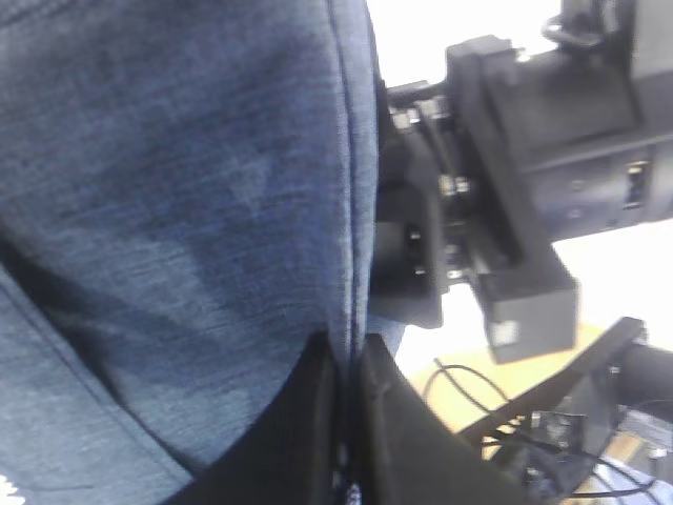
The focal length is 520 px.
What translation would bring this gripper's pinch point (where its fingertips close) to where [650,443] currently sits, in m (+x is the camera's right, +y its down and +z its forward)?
(0.334, 0.192, 0.439)

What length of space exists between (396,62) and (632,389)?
417mm

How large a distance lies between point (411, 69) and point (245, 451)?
38.3cm

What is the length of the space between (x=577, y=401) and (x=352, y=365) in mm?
510

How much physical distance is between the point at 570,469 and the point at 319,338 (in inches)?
21.91

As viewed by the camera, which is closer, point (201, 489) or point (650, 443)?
point (201, 489)

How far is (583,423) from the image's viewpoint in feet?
1.766

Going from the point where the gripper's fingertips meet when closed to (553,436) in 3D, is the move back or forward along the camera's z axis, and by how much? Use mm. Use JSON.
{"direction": "forward", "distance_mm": 415}

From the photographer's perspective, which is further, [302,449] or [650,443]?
[650,443]

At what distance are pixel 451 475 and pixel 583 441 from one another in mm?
566

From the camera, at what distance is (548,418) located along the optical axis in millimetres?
532

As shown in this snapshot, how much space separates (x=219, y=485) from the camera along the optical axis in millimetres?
65

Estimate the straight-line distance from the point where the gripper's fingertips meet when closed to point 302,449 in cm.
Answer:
4.8

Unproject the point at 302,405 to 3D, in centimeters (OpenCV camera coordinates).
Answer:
(-0.6, 2.8, 8.6)

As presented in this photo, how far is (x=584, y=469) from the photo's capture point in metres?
0.564

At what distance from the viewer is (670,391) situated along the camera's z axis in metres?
0.521

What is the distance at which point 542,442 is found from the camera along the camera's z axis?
0.539 meters

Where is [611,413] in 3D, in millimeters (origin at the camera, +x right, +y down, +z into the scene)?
(293, 190, 557)

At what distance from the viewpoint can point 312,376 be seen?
9.5 centimetres

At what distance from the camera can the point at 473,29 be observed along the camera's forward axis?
1.450ft

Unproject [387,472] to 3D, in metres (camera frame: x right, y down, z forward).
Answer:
(0.007, 0.031, 0.067)

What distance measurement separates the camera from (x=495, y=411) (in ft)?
1.869
